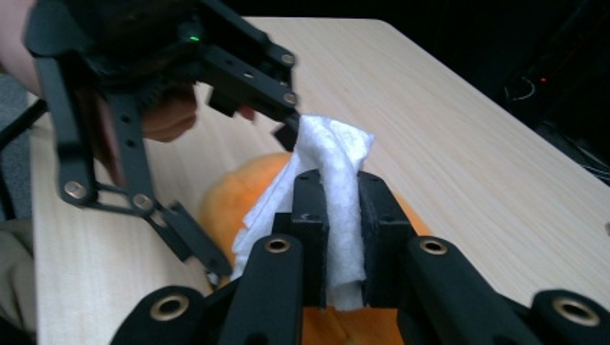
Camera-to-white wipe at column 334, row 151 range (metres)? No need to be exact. About 0.10 m
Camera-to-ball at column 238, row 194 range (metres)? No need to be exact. About 0.12 m
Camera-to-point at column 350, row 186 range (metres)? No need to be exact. About 0.09 m
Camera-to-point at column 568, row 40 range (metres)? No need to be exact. About 1.41 m
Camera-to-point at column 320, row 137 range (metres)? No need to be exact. About 0.10 m
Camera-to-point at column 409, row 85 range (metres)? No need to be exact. About 0.48 m
